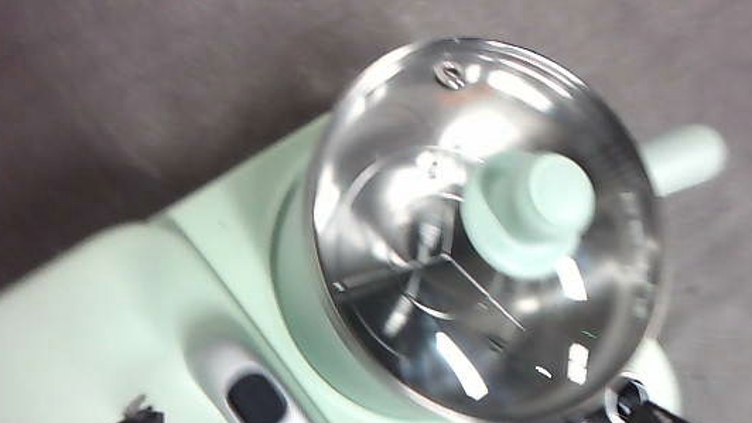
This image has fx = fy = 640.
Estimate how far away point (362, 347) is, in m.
0.232
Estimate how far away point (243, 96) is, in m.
0.383
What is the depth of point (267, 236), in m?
0.312
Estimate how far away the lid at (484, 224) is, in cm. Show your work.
Real size ≈ 15.3 cm
Edges: (441, 41), (531, 420)
Size in the image = √((531 − 441)² + (420 − 41)²) = 390 px
Depth = focal length × real size / size in the image = 640 × 15.3 / 390 = 25.1 cm
